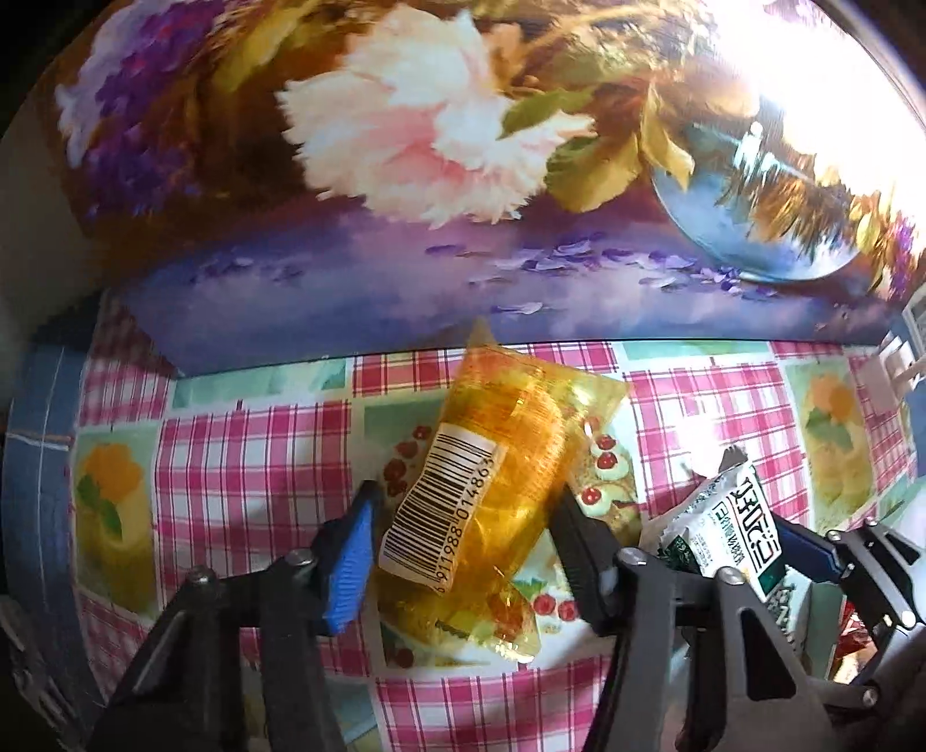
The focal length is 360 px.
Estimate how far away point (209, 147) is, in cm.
6.8
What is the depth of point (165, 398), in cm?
15.4
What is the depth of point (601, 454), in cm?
14.2
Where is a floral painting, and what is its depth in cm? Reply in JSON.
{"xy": [304, 179], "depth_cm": 8.6}
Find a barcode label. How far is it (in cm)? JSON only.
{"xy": [422, 539], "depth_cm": 9.5}
